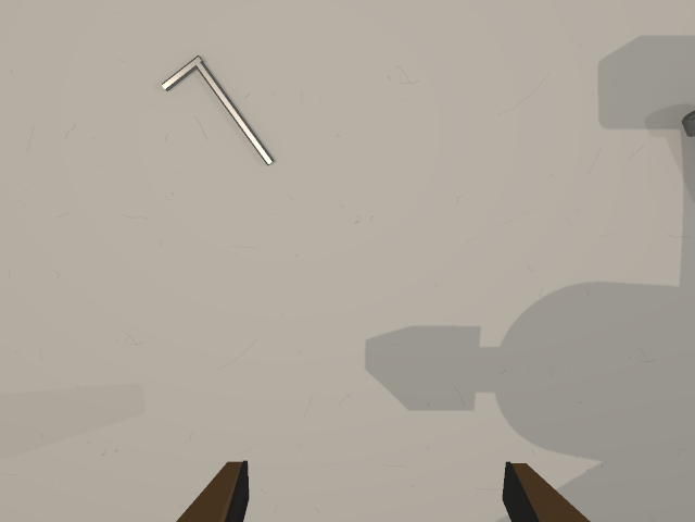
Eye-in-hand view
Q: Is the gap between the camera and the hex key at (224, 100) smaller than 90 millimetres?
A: no
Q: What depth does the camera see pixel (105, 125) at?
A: approximately 218 millimetres
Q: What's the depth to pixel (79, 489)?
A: approximately 260 millimetres
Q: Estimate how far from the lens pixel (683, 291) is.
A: approximately 236 millimetres
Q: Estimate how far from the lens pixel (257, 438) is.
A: approximately 253 millimetres
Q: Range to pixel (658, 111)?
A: approximately 217 millimetres
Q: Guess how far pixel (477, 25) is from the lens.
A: approximately 209 millimetres
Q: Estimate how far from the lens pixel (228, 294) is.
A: approximately 236 millimetres
